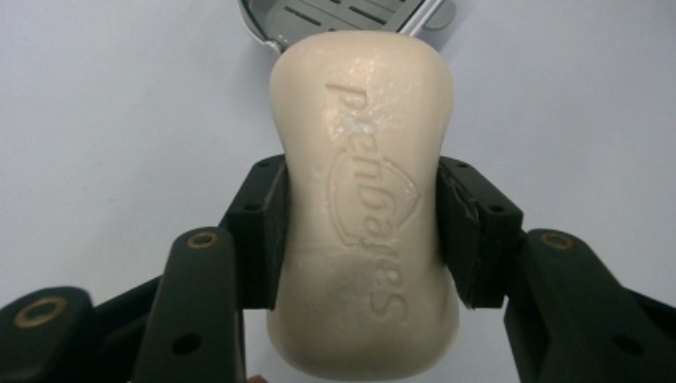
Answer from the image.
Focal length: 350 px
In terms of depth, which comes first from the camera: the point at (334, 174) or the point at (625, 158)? The point at (334, 174)
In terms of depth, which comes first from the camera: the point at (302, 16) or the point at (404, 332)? The point at (404, 332)
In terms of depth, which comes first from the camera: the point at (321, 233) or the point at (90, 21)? The point at (321, 233)
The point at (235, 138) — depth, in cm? 20.0 centimetres
